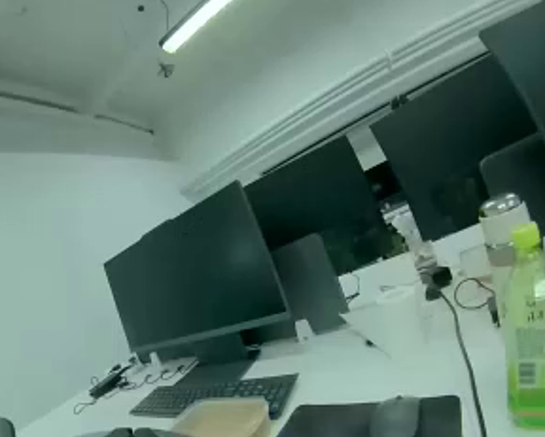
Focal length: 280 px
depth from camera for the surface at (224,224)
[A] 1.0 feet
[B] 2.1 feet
B
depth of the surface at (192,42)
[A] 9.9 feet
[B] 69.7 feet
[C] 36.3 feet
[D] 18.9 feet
A
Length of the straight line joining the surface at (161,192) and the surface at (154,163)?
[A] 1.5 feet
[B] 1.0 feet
A
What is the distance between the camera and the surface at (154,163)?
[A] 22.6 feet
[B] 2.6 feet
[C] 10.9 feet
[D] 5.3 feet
C
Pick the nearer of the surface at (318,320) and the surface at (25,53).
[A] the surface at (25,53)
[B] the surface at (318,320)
B
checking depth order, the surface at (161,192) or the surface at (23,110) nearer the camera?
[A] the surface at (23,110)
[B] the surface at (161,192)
A
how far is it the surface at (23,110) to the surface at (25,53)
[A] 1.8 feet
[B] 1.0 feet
A
